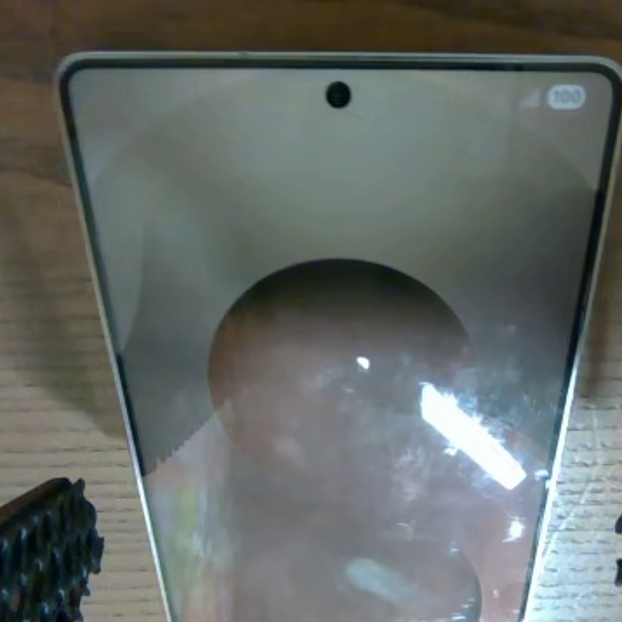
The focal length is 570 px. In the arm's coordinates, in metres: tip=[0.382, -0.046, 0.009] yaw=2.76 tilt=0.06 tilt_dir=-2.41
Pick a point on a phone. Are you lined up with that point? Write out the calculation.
Phone: at (346, 202)
Going straight down, the gripper lands at: (360, 456)
Offset right in the image ≈ -0.002 m
Offset up in the image ≈ 0.051 m
Image right, in the arm's axes = (cos(yaw), sin(yaw)) = (cos(2.76), sin(2.76)) = (-0.928, 0.372)
Image up, in the arm's axes = (-sin(yaw), cos(yaw)) = (-0.372, -0.928)
Move = offset right * image right + offset up * image up = -0.002 * (-0.928, 0.372) + 0.051 * (-0.372, -0.928) = (-0.017, -0.048) m
New position = tip + move = (0.382, -0.046) + (-0.017, -0.048) = (0.365, -0.094) m
Length of the move = sqrt((-0.017)^2 + (-0.048)^2) = 0.051 m
Lined up (within 0.02 m)? 0.051 >= 0.02, so no
